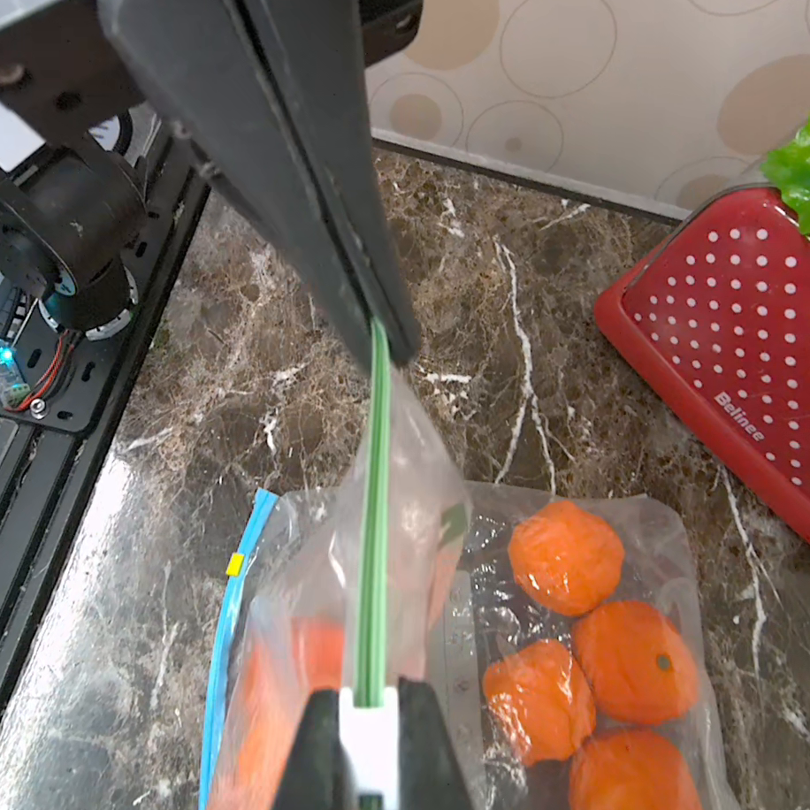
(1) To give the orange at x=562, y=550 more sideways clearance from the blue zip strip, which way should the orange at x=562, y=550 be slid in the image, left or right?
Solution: Right
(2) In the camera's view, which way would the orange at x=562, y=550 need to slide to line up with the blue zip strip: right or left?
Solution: Left
